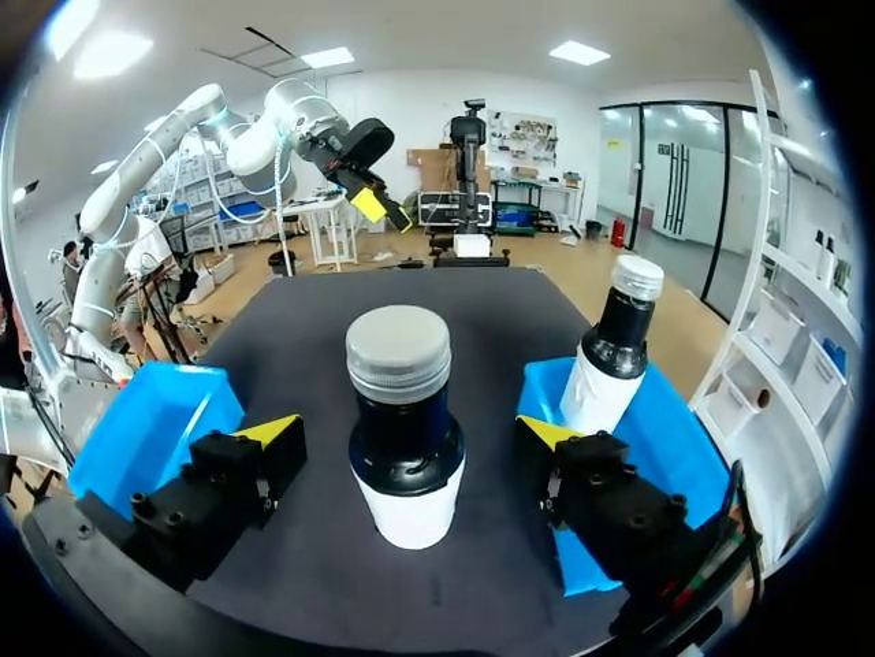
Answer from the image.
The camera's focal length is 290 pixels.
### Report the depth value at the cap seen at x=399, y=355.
approximately 10 cm

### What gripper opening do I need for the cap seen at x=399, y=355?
approximately 4 cm

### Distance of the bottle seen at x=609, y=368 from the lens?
approximately 18 cm

